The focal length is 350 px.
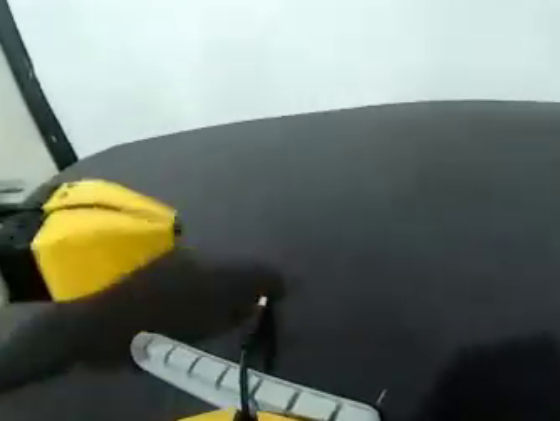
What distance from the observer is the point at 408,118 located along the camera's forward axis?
360 millimetres

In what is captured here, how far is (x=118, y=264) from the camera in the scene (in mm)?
117

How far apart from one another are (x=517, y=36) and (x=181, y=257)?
0.413m

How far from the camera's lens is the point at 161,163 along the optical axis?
0.476 meters

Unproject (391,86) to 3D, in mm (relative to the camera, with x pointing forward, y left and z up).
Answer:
(409, -139, 156)

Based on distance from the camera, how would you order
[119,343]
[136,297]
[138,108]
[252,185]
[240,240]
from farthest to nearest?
1. [138,108]
2. [252,185]
3. [240,240]
4. [136,297]
5. [119,343]

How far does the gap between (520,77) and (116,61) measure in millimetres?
640

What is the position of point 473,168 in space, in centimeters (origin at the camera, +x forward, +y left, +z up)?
(24.1, -14.7, 3.5)

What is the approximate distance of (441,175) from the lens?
0.245 meters

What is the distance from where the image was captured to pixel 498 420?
3.66 inches

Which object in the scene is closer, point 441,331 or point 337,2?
point 441,331

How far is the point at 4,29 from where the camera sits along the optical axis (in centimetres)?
60.7

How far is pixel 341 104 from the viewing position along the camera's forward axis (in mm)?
454

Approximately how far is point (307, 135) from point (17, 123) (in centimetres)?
77.3

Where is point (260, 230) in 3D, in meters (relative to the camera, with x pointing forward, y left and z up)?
(0.248, 0.013, -0.014)

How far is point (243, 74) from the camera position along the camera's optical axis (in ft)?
1.614

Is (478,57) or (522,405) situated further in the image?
(478,57)

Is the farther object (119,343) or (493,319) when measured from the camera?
(119,343)

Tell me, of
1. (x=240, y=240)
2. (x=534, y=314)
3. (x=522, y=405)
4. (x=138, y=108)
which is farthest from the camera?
(x=138, y=108)

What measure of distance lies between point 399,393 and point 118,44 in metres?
0.662

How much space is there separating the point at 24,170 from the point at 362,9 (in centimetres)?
84.2

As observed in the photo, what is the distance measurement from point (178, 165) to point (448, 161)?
12.59 inches

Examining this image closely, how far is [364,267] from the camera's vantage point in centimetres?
18.6
